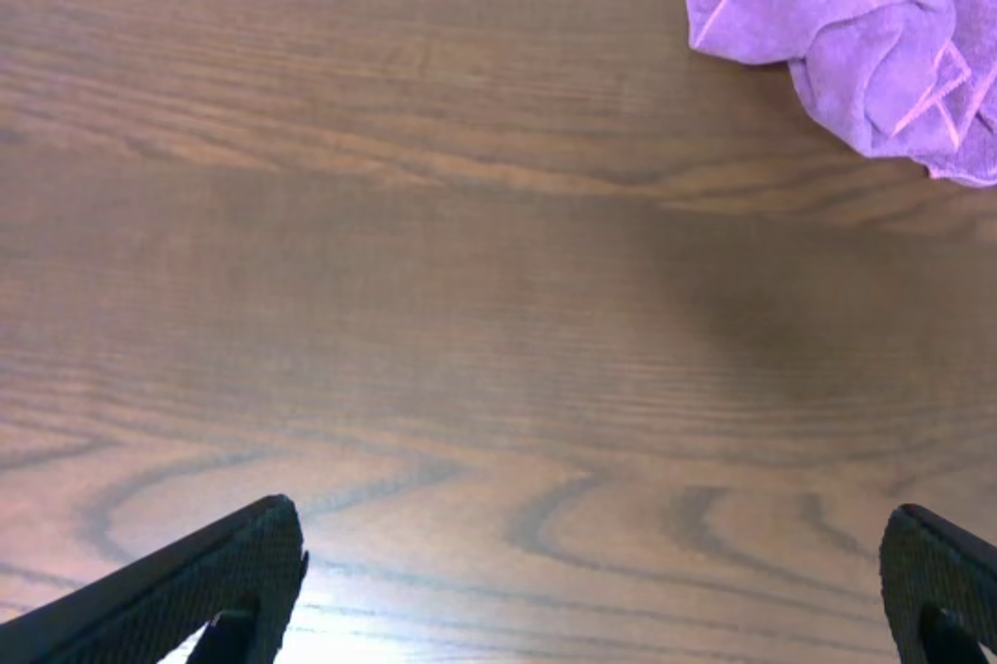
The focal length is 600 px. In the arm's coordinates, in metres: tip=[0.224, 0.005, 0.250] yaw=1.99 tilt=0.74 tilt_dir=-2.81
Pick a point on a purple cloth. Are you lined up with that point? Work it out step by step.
Purple cloth: pixel (970, 85)
Going straight down, the gripper lands at: (552, 527)
Offset right in the image: about 0.274 m
Offset up in the image: about 0.284 m
Image right, in the arm's axes = (cos(yaw), sin(yaw)) = (cos(1.99), sin(1.99)) = (-0.407, 0.913)
Image up, in the arm's axes = (-sin(yaw), cos(yaw)) = (-0.913, -0.407)
Move = offset right * image right + offset up * image up = 0.274 * (-0.407, 0.913) + 0.284 * (-0.913, -0.407) = (-0.371, 0.135) m
Target = tip + move = (0.224, 0.005) + (-0.371, 0.135) = (-0.147, 0.140) m
Distance to move = sqrt((-0.371)^2 + 0.135^2) = 0.395 m
Lined up (within 0.02 m)? 0.395 >= 0.02, so no
